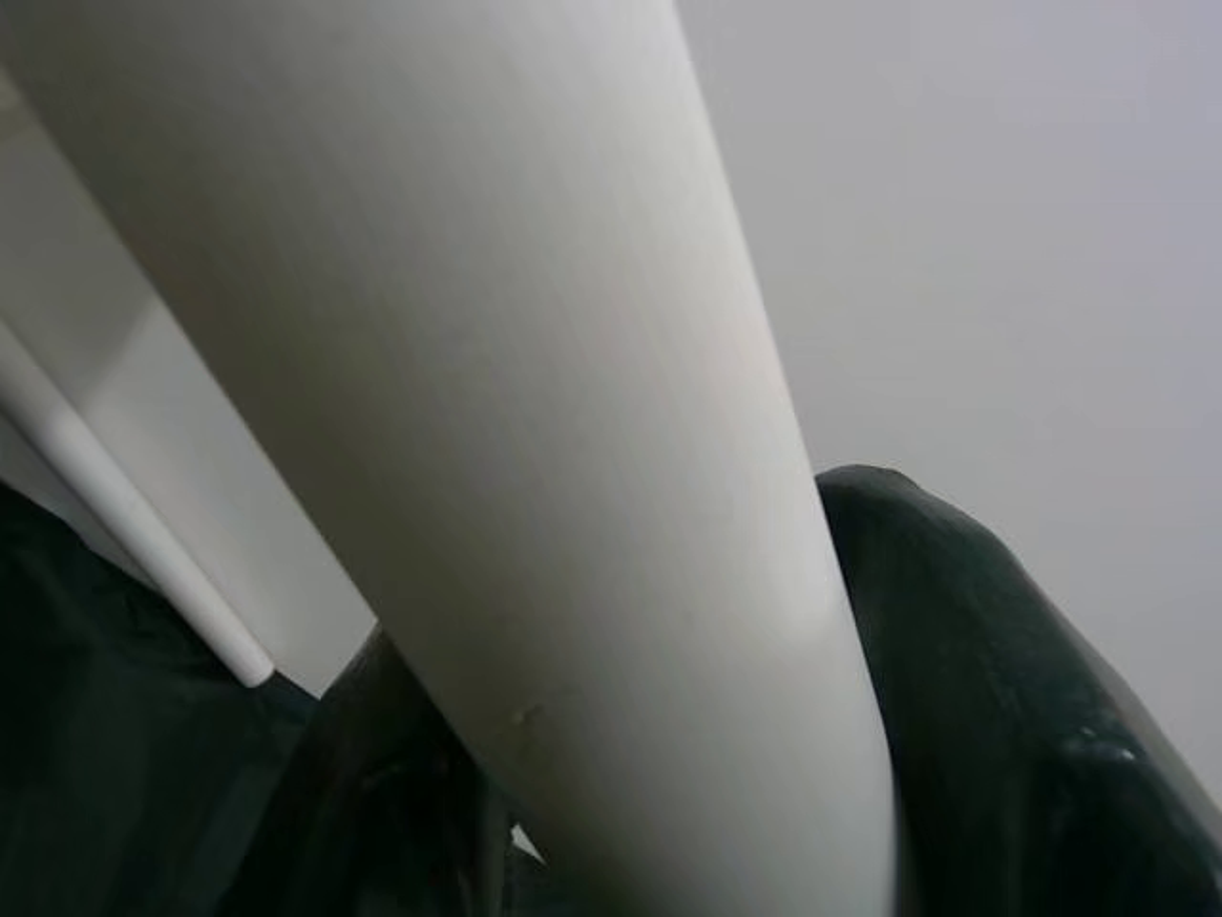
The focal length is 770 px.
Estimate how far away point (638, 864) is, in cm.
6.0
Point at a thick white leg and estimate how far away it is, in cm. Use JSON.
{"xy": [499, 344], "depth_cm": 5.7}
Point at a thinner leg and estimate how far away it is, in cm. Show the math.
Pixel: (113, 507)
Endpoints: (101, 524), (140, 493)
Span in the image = √((140 - 101)² + (524 - 493)²) = 50 px
Actual span ≈ 3.7 cm
Depth = focal length · actual span / span in the image = 770 · 3.7 / 50 = 57.0 cm
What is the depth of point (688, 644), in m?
0.056
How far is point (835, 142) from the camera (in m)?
0.426
